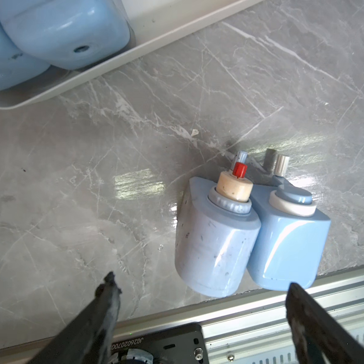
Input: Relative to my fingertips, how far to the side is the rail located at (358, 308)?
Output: 22.1 cm to the right
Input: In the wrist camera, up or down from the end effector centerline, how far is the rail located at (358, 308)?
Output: 19.9 cm down
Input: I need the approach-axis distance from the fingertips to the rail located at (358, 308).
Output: 12.0 cm
